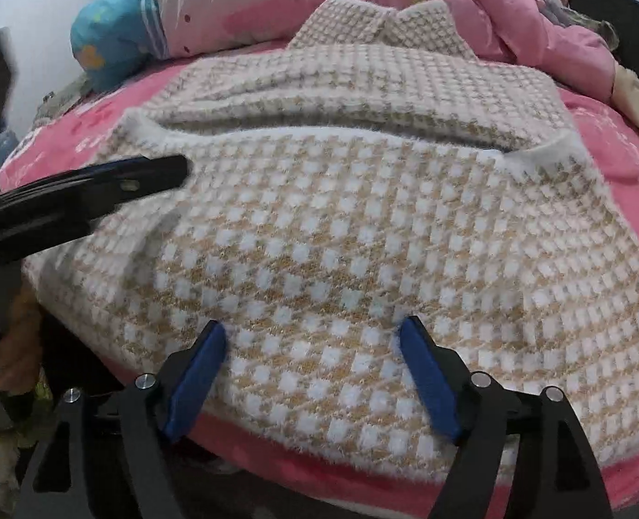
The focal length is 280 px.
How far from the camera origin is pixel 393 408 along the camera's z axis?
90 mm

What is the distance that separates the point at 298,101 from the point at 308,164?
5.8cm

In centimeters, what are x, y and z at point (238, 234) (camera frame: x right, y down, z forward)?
(-3.7, -1.2, 12.7)

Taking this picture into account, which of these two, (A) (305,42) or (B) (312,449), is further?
(A) (305,42)

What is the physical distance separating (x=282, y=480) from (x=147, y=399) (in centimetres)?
7.7

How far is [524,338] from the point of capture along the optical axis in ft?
0.310

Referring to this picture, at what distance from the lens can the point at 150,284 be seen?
12.1cm

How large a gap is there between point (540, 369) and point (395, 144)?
133 mm

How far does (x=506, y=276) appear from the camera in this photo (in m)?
0.111

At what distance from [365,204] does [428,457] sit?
11.2 cm

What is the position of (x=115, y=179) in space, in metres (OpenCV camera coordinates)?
(-0.084, -0.033, 0.092)

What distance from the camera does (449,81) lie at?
0.191m

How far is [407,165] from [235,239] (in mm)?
95

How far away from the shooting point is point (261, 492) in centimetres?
45.0

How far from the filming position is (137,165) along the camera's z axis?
104mm

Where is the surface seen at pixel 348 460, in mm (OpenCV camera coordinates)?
(11, 74, 86)

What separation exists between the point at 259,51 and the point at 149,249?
0.485 metres

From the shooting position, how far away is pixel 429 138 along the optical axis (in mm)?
149

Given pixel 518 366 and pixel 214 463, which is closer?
pixel 518 366

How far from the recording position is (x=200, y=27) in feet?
1.341

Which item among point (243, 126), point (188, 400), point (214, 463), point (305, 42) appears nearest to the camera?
point (188, 400)

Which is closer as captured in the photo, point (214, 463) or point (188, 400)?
point (188, 400)

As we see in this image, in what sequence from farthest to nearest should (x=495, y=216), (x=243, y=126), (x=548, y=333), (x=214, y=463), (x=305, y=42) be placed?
1. (x=214, y=463)
2. (x=305, y=42)
3. (x=243, y=126)
4. (x=495, y=216)
5. (x=548, y=333)
